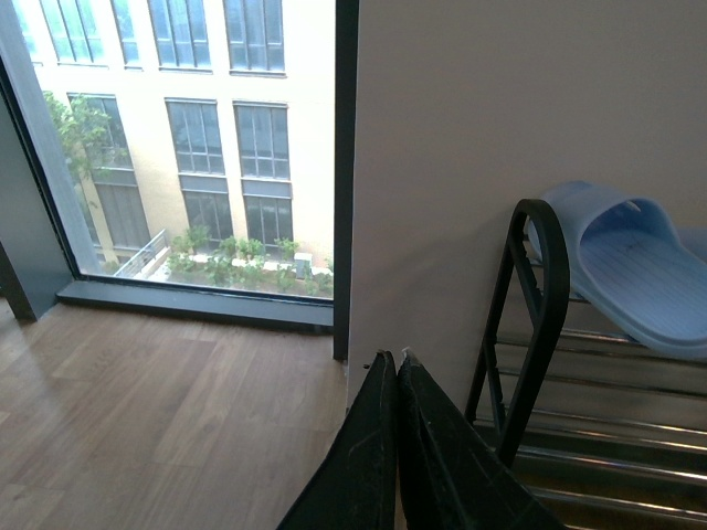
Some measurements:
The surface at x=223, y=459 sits 781 mm from the camera.
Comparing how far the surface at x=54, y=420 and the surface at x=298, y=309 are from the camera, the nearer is the surface at x=54, y=420.
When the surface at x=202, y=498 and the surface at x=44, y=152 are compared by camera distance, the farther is the surface at x=44, y=152.
